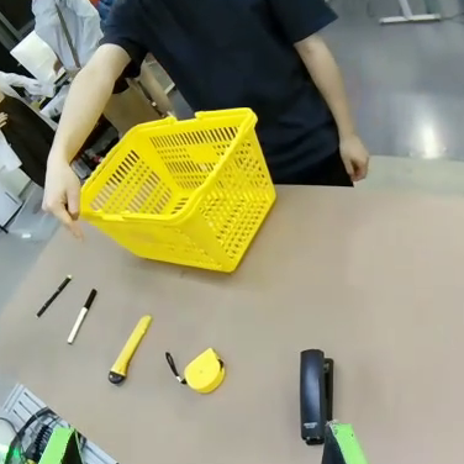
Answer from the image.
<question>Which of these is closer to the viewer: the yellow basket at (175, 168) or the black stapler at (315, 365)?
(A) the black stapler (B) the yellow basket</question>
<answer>A</answer>
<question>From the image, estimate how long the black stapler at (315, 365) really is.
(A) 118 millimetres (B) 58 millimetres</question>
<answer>A</answer>
